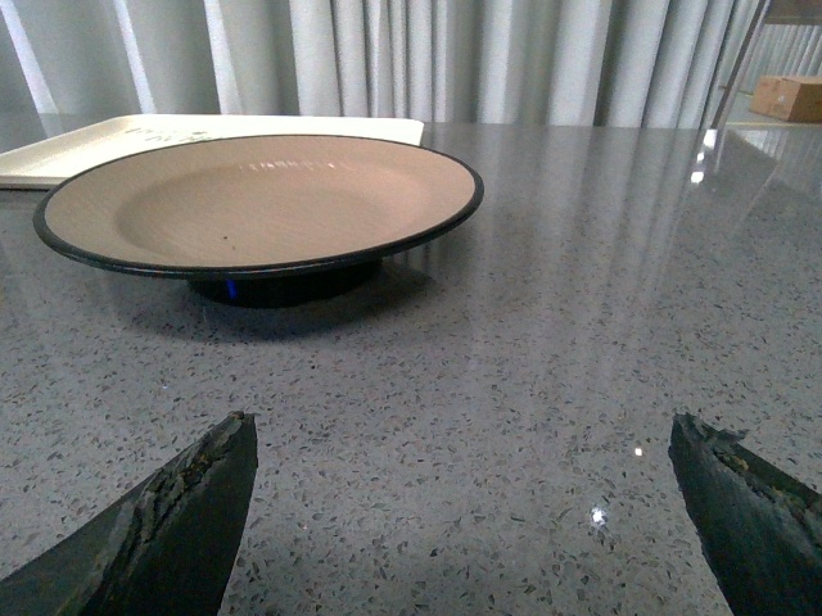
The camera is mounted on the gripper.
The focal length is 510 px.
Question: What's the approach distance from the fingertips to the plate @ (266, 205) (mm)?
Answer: 244

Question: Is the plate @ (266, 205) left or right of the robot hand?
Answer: left

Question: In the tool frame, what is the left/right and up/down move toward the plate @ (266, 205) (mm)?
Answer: left: 102, down: 35

